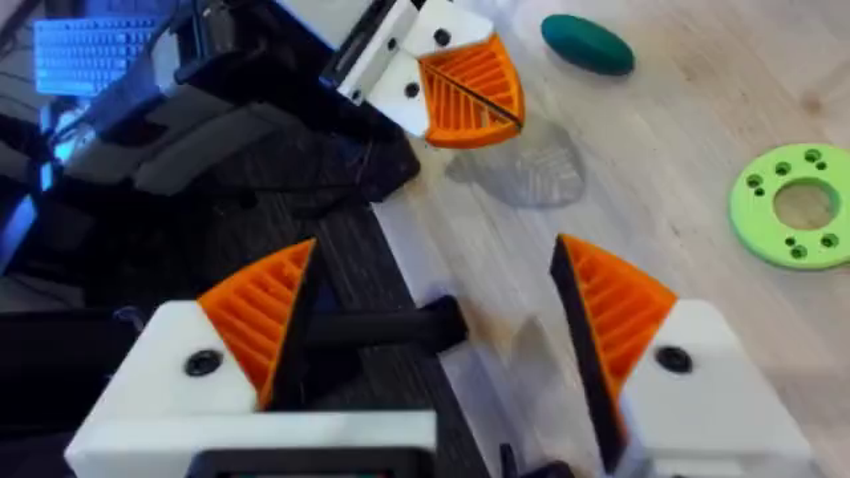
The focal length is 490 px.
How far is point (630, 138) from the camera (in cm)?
42.0
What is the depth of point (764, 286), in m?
0.358
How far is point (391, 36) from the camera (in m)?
0.309
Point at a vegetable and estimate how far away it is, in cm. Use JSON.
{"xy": [587, 44], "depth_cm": 41.8}
